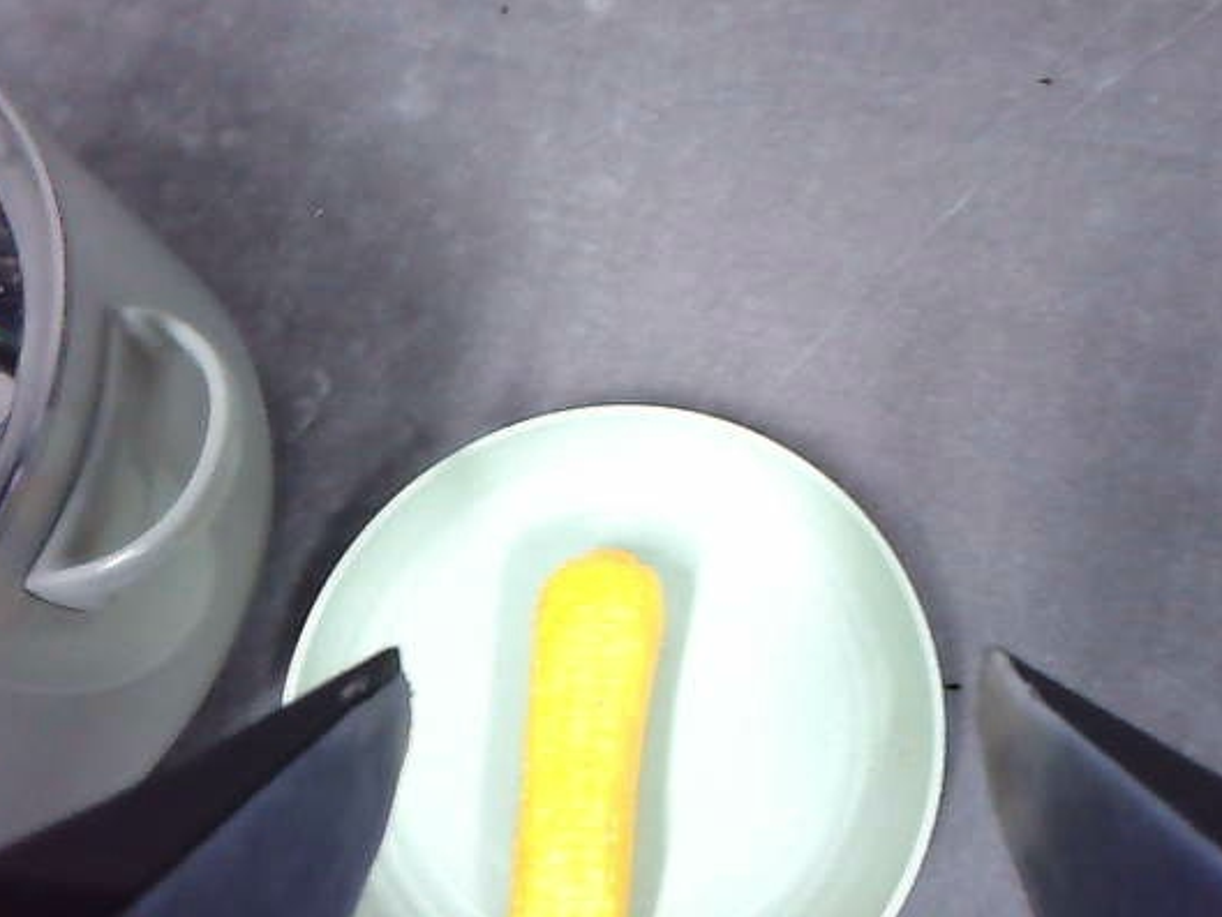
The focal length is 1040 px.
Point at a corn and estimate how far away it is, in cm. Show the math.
Position in the image: (597, 636)
Edges: (523, 783), (633, 796)
Size in pixels = √((633 − 523)² + (796 − 783)²) = 111 px
Actual size ≈ 3.2 cm
Depth = focal length × actual size / size in pixels = 1040 × 3.2 / 111 = 30.0 cm
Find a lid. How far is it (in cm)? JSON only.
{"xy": [17, 243], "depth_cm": 25.6}
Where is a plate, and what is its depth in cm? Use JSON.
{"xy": [793, 770], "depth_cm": 32.8}
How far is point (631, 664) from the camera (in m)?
0.31
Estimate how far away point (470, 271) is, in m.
0.40
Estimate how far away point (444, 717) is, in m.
0.34
